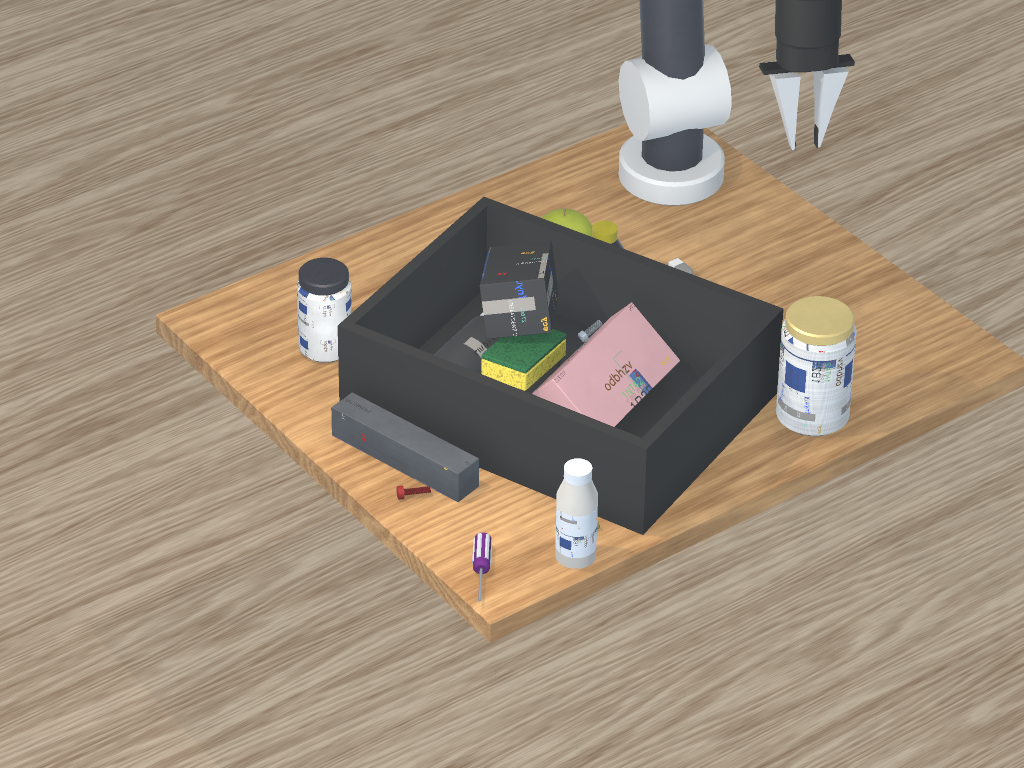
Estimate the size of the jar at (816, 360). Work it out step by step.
Actual size ≈ 15.8 cm
Edges: (810, 435), (822, 296)
Size in the image = sqrt((822 - 810)^2 + (435 - 296)^2) = 140 px
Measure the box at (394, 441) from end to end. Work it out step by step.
Actual size ≈ 19.3 cm
Edges: (331, 407), (478, 486)
Size in the image = sqrt((478 - 331)^2 + (486 - 407)^2) = 167 px
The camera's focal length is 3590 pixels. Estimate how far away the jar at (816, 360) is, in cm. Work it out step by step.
Depth = focal length * actual size / size in the image = 3590 * 15.8 / 140 = 405.2 cm
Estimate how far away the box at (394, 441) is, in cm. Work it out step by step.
Depth = focal length * actual size / size in the image = 3590 * 19.3 / 167 = 414.9 cm
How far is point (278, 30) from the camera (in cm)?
627.0
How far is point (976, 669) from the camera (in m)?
4.98
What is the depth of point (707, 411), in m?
3.93
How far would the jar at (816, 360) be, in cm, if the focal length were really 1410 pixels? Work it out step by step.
Depth = focal length * actual size / size in the image = 1410 * 15.8 / 140 = 159.1 cm
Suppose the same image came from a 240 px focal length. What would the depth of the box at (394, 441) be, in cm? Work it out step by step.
Depth = focal length * actual size / size in the image = 240 * 19.3 / 167 = 27.7 cm
